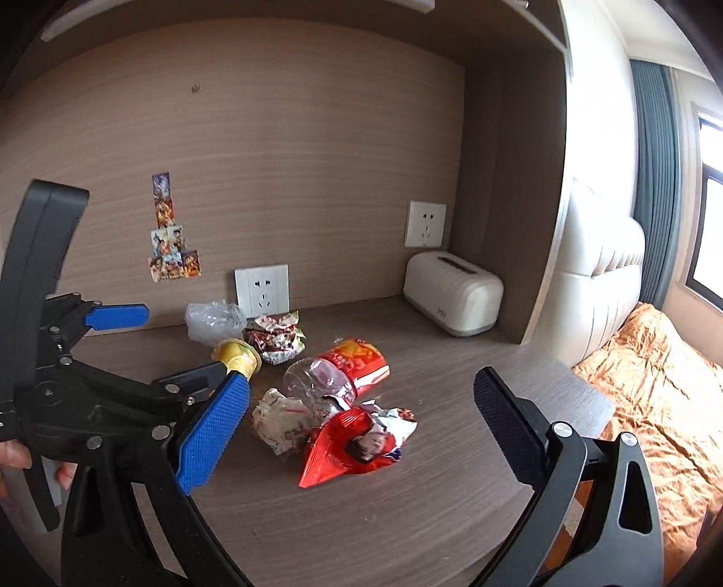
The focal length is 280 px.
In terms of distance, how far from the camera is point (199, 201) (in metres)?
0.33

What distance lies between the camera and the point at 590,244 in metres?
0.52

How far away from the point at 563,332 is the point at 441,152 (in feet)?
1.69

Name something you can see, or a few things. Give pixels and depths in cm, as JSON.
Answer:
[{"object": "red wrapper", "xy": [353, 444], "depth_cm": 18.7}]

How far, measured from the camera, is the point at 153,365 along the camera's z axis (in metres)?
0.29

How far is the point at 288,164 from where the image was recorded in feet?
1.18

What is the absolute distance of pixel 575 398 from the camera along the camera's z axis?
0.28 metres

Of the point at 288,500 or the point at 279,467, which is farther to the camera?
the point at 279,467

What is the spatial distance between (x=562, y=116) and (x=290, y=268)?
0.49m

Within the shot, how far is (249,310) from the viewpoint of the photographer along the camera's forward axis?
420mm

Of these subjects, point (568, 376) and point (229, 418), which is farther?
point (568, 376)

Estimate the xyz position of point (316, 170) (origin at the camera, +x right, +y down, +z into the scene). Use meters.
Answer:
(-0.066, -0.188, 0.381)

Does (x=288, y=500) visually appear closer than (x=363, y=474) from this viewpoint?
Yes

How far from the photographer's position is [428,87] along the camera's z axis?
0.38 metres

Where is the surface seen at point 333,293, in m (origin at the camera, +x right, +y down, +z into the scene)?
(-0.047, -0.006, 0.484)

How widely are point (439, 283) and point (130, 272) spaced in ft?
1.61

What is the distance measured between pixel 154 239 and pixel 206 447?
0.38 meters

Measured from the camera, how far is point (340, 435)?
18.9 centimetres
